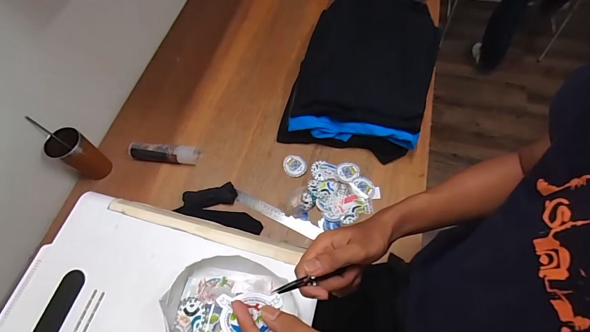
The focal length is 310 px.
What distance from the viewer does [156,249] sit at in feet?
1.85

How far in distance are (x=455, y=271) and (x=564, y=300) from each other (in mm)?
141

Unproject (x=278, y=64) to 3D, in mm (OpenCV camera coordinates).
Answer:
(-53, -325, 991)

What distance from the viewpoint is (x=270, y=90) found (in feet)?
3.09

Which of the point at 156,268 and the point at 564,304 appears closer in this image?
the point at 564,304

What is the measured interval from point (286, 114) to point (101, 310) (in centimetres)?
62.0

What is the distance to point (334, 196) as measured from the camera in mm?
765

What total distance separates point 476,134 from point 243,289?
67.41 inches

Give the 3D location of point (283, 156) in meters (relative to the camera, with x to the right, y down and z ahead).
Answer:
(-0.032, -0.026, 0.833)

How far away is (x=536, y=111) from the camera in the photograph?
1802 millimetres

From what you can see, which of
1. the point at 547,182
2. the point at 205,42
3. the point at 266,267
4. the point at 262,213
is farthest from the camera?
the point at 205,42

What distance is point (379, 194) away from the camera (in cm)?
77.1

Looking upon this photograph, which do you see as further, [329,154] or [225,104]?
[225,104]

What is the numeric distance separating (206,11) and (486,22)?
177.5cm

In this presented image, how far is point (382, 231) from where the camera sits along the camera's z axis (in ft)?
1.21

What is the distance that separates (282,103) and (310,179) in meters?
0.25

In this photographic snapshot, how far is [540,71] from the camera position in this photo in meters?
1.98

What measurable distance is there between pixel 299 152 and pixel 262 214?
0.20 meters

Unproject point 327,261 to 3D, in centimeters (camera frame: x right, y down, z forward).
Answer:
(3.5, 10.1, 32.9)

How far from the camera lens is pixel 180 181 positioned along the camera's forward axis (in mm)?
803

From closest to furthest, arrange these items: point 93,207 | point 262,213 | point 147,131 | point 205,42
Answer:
point 93,207
point 262,213
point 147,131
point 205,42

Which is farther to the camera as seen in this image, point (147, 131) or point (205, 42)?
point (205, 42)

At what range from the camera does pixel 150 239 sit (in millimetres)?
573
